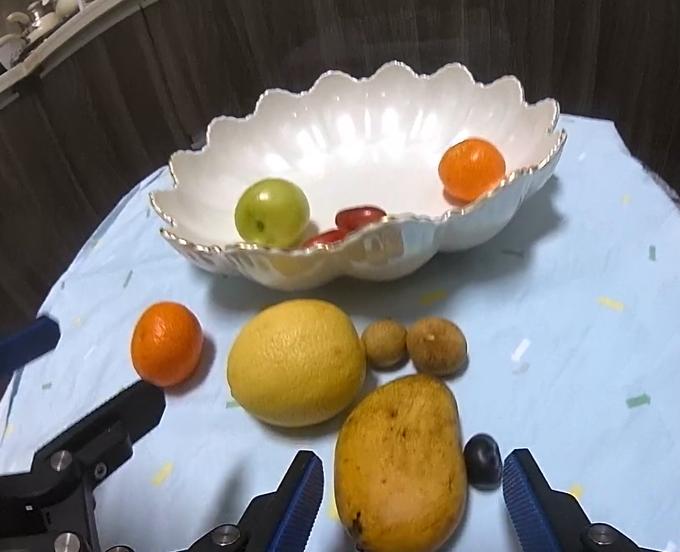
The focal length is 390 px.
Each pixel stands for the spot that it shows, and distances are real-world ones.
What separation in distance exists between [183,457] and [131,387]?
0.080 metres

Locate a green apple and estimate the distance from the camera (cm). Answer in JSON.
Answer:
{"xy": [272, 212], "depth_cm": 23.5}

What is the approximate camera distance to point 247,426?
17.6 centimetres

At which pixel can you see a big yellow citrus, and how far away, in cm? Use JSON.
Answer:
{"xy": [296, 362], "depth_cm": 14.4}

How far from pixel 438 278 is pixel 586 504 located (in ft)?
0.455

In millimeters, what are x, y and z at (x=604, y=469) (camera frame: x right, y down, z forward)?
(104, 74, 117)

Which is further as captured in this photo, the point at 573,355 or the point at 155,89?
the point at 155,89

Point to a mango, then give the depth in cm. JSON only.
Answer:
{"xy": [400, 467], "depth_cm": 11.3}

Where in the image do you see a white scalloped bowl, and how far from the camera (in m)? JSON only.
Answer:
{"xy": [202, 176], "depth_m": 0.300}

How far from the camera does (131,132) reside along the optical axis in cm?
74.0

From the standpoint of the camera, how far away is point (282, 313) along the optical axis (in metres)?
0.157

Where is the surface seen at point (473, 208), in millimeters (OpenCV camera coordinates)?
(57, -31, 165)

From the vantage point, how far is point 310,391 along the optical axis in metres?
0.144

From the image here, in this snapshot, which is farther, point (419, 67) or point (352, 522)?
point (419, 67)

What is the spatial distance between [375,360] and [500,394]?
0.059 m

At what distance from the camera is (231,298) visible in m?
0.248

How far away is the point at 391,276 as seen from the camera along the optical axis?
18.9 cm

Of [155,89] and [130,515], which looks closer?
[130,515]

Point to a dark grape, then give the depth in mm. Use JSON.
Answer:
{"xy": [483, 459], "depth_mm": 124}

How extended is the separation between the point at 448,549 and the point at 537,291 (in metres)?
0.139

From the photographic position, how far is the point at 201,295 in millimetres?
258

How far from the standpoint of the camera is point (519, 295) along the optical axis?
0.192m
